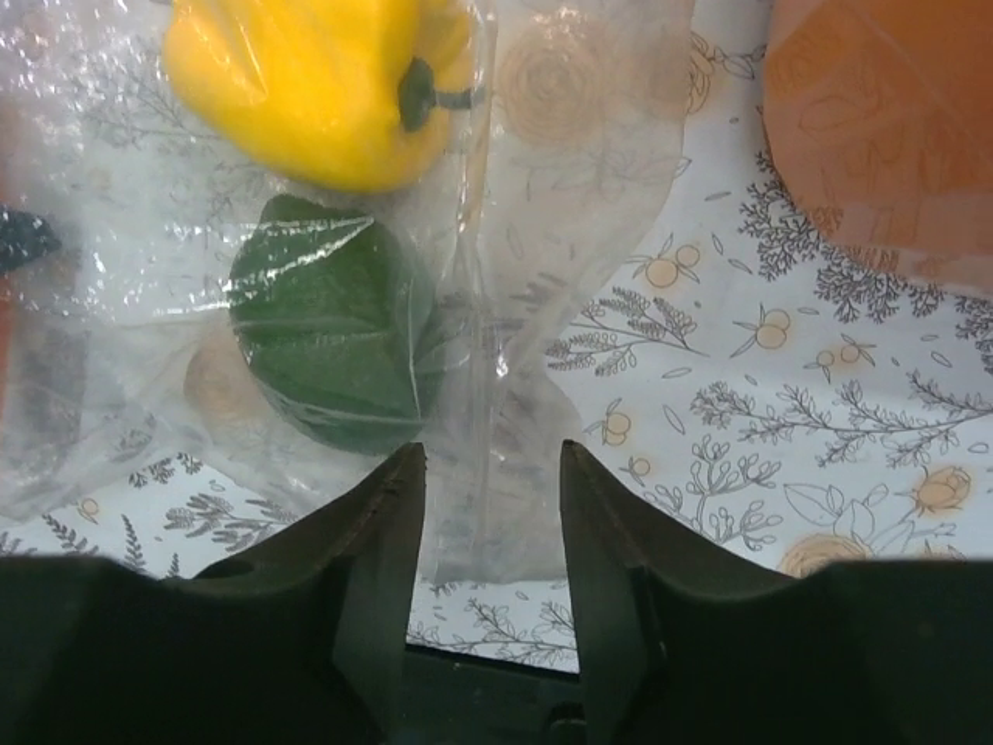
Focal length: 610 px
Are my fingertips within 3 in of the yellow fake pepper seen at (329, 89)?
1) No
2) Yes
1
